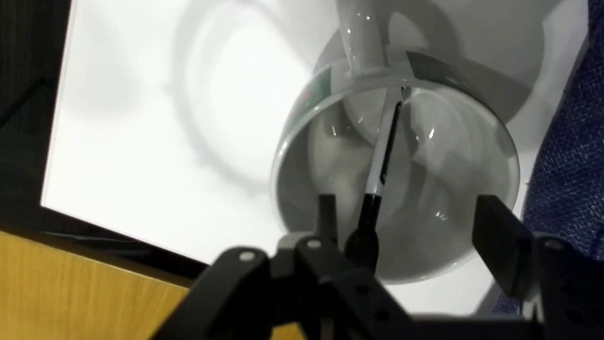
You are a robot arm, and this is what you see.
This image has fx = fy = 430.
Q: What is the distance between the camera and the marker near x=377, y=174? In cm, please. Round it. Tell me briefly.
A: Seen from the camera, the marker near x=377, y=174 lies at a depth of 22 centimetres.
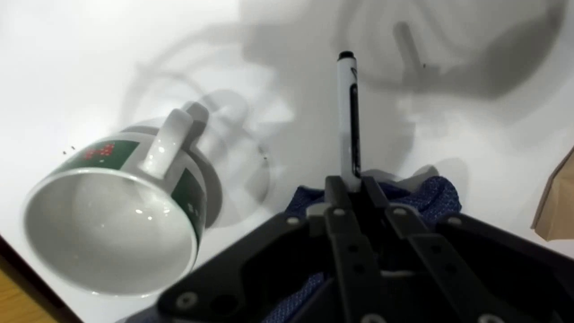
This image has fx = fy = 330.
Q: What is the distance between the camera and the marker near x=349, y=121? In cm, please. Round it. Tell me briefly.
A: Seen from the camera, the marker near x=349, y=121 lies at a depth of 16 centimetres.
